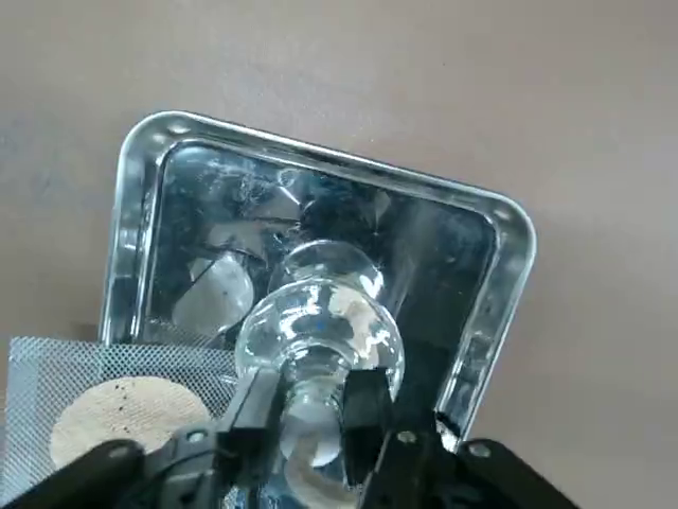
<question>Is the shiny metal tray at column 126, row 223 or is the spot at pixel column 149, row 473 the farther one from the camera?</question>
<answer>shiny metal tray at column 126, row 223</answer>
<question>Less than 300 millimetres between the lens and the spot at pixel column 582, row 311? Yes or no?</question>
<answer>yes</answer>
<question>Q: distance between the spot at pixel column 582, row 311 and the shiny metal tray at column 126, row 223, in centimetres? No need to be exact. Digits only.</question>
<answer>25</answer>
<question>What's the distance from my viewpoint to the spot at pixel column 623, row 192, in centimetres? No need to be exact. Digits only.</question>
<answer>21</answer>
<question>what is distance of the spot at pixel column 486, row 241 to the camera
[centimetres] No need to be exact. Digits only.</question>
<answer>22</answer>
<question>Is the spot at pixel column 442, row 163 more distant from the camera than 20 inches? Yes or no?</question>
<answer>no</answer>
